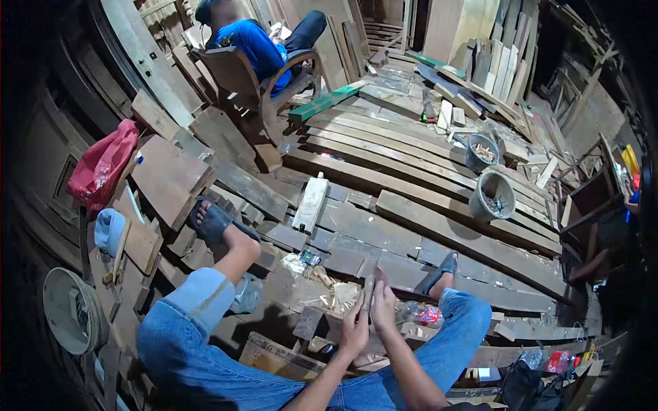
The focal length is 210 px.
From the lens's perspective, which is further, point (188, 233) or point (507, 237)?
point (507, 237)

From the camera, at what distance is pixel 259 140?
1360 mm

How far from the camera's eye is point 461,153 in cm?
122.5

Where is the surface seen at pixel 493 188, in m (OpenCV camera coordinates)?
(0.918, -0.087, 0.960)

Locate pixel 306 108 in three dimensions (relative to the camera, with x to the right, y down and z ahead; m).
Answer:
(-0.181, -0.641, 1.310)

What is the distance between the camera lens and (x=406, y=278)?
3.039 feet

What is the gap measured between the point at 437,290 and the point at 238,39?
1.472 metres

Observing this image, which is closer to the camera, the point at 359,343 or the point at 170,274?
the point at 359,343

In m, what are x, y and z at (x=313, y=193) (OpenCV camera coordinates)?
(-0.114, -0.058, 1.186)

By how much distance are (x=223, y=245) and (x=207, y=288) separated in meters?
0.265

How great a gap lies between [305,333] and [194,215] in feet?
1.560

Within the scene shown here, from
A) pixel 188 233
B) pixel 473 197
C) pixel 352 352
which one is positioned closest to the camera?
pixel 352 352

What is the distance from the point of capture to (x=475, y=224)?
1.033 m

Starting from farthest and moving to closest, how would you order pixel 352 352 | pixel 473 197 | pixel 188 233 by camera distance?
1. pixel 473 197
2. pixel 188 233
3. pixel 352 352

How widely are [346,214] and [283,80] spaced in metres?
0.859

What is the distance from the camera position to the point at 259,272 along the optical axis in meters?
1.026

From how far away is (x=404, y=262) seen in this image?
1.037 m

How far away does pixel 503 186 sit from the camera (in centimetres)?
91.4

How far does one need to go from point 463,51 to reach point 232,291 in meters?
2.691

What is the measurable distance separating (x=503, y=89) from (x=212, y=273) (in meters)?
2.645

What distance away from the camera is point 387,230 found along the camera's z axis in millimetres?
1121

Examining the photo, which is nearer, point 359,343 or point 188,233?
point 359,343

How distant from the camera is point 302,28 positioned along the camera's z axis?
923 millimetres
